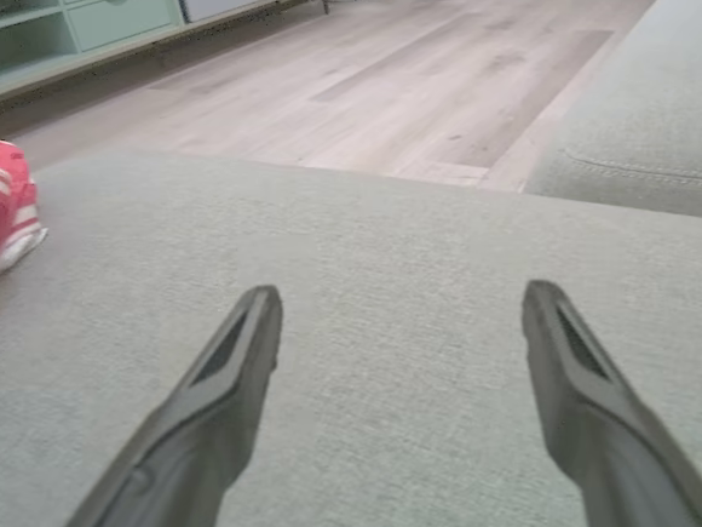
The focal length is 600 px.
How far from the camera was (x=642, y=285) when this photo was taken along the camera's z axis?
0.862ft

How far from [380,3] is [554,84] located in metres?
1.713

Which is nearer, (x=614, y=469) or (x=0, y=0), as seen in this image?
(x=614, y=469)

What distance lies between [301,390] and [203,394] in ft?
0.514

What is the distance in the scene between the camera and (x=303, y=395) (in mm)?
235

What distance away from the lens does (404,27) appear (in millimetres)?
2519

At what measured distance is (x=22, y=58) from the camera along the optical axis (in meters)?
2.054

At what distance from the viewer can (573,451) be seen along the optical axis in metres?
0.080

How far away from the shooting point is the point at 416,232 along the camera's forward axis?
339mm

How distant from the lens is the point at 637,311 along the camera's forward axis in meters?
0.246

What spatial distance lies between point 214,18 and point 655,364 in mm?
2501

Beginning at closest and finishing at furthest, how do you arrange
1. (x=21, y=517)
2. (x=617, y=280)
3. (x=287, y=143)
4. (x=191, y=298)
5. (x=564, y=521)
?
(x=564, y=521) → (x=21, y=517) → (x=617, y=280) → (x=191, y=298) → (x=287, y=143)

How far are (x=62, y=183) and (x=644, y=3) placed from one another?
2.548 m

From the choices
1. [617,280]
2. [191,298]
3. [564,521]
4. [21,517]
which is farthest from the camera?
[191,298]

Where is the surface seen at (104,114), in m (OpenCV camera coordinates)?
(-0.808, -0.491, 2.007)

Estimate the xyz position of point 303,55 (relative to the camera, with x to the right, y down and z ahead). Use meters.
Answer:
(-0.185, -0.813, 2.331)

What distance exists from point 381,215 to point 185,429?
0.297 meters

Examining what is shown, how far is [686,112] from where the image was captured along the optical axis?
492 mm

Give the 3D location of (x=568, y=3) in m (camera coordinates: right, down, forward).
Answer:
(0.952, -1.144, 2.530)

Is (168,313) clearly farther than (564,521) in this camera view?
Yes

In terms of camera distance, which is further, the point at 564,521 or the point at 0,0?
the point at 0,0

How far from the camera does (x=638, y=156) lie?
1.558ft

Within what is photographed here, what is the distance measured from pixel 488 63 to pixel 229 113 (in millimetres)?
845
